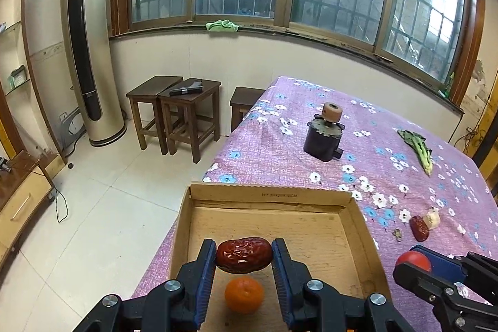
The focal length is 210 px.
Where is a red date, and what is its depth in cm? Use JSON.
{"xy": [244, 255], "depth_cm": 10.7}
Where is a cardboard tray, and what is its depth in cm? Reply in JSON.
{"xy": [271, 197], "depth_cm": 23.8}
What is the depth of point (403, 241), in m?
0.244
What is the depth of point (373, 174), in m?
0.319
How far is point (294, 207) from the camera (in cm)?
25.6
